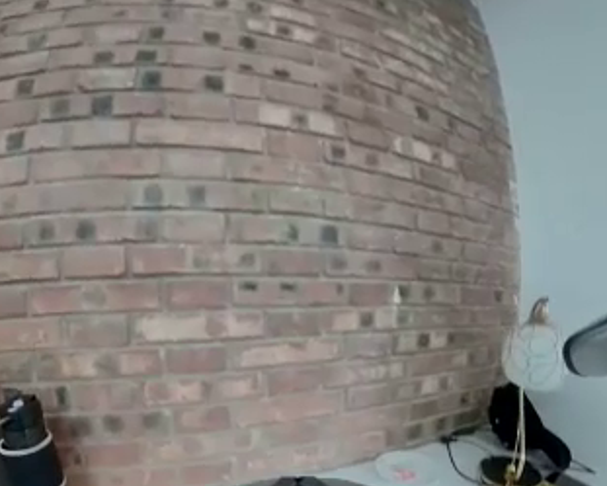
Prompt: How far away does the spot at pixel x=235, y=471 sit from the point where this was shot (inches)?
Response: approximately 17.7 inches

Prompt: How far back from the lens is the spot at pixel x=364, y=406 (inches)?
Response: approximately 22.7 inches

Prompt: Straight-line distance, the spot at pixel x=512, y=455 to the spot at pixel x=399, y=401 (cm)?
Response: approximately 34.6 centimetres

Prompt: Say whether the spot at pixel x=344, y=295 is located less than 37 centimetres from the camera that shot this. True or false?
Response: false

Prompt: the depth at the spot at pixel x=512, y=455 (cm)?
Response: approximately 51.6 centimetres

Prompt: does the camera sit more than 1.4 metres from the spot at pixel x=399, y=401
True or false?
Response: false

